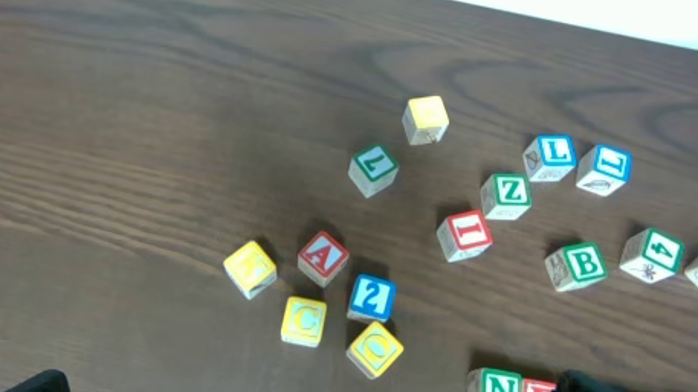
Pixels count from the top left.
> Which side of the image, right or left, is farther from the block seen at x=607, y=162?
left
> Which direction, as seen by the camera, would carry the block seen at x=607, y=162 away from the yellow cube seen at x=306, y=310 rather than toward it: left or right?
right
